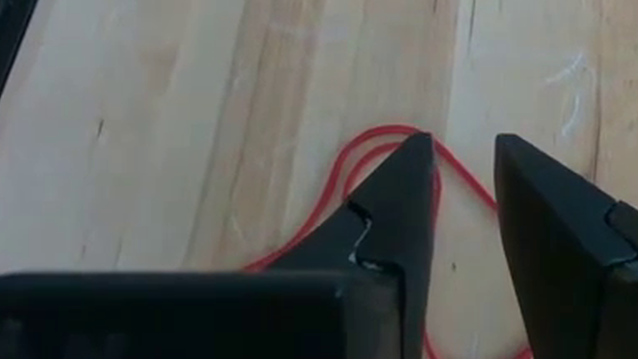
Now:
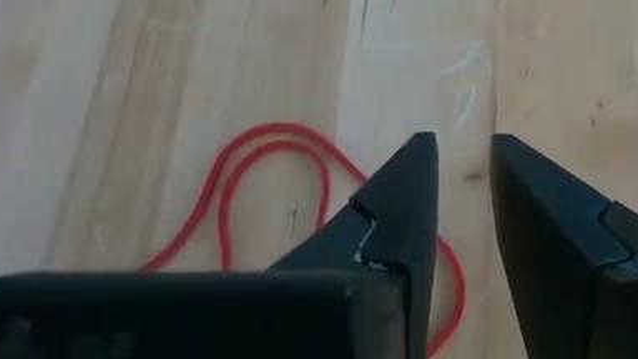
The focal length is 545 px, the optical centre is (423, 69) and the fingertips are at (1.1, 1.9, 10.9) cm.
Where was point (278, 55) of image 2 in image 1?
[391, 60]
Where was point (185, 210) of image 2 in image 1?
[308, 205]
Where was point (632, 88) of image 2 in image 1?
out of view
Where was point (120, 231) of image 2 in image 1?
[252, 222]
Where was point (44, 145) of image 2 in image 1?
[184, 138]
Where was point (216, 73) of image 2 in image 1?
[335, 76]
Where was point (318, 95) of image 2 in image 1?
[429, 99]
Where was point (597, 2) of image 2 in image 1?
out of view
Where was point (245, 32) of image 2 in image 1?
[359, 36]
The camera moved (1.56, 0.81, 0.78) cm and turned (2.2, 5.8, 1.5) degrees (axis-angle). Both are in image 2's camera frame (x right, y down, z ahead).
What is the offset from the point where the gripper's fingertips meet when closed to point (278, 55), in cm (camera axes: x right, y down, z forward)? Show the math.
Match in image 1: (391, 60)
Lens distortion: small
Without the rotation = (391, 60) rotated by (-2.2, -5.8, -1.5) degrees = (335, 83)
Disparity in x = 335 - 278 = 57 px
Pixels from centre = 335 - 423 = -88 px
Depth = (focal length × move right - pixels from centre × move ahead) / disparity = (545 × 1.56 - (-88) × 0.78) / 57 = (850.2 - (-68.64)) / 57 = 918.84 / 57 = 16.1 cm
Right of the camera = (x - centre x) × depth / focal length = (278 - 423) × 16.1 / 545 = -4.3 cm
Down from the camera = (y - centre y) × depth / focal length = (55 - 69) × 16.1 / 545 = -0.4 cm
From the fingertips = (right, down, depth) - fingertips = (-4.3, -0.4, 16.1) - (1.1, 1.9, 10.9) = (-5.4, -2.3, 5.2) cm
Is that point where the fingertips would close? no
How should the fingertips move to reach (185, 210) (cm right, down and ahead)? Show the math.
Match in image 1: (308, 205)
Lens distortion: small
Without the rotation = (308, 205) rotated by (-2.2, -5.8, -1.5) degrees = (251, 235)
Disparity in x = 251 - 185 = 66 px
Pixels from centre = 251 - 423 = -172 px
Depth = (focal length × move right - pixels from centre × move ahead) / disparity = (545 × 1.56 - (-172) × 0.78) / 66 = (850.2 - (-134.16)) / 66 = 984.36 / 66 = 14.9 cm
Right of the camera = (x - centre x) × depth / focal length = (185 - 423) × 14.9 / 545 = -6.5 cm
Down from the camera = (y - centre y) × depth / focal length = (210 - 69) × 14.9 / 545 = 3.9 cm
From the fingertips = (right, down, depth) - fingertips = (-6.5, 3.9, 14.9) - (1.1, 1.9, 10.9) = (-7.6, 2.0, 4.0) cm
Is that point where the fingertips would close? no
